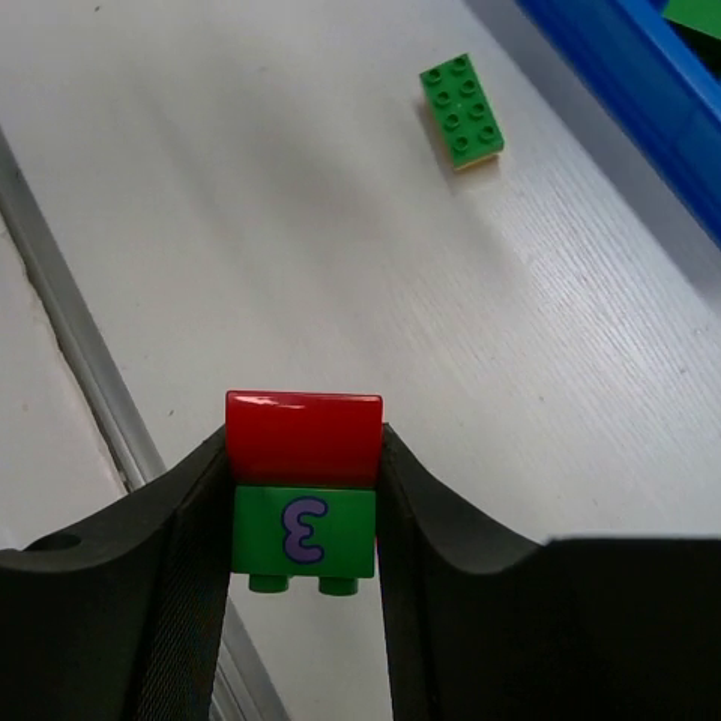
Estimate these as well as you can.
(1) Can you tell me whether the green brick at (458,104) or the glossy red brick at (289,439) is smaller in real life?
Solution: glossy red brick
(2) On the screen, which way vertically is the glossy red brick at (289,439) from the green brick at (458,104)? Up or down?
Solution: down
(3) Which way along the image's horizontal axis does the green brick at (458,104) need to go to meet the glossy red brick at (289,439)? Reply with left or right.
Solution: left
